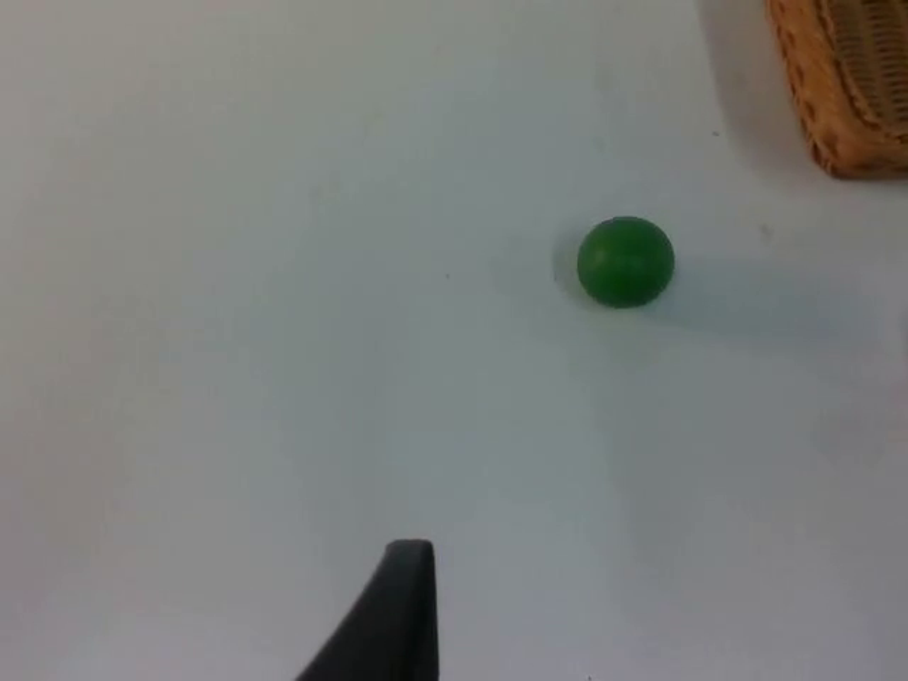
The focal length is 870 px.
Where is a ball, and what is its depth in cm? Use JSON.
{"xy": [624, 261], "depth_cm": 39.2}
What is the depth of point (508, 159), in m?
0.45
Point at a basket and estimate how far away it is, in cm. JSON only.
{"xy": [850, 85], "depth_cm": 42.2}
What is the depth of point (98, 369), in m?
0.38
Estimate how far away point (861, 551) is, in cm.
40.1
